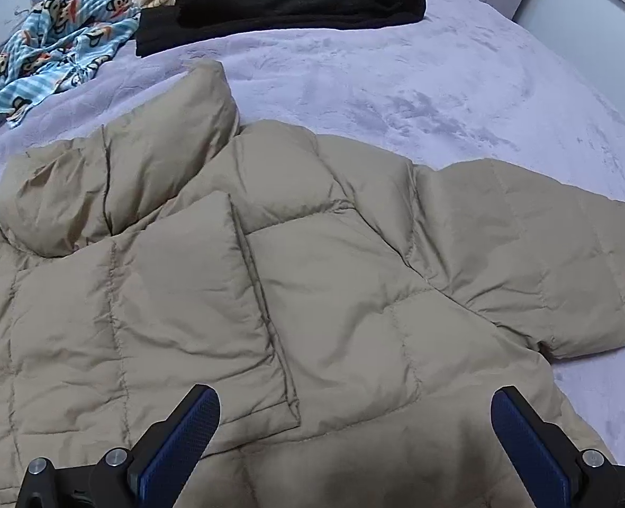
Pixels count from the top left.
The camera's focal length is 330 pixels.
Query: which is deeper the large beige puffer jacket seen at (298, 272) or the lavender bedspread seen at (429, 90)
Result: The lavender bedspread
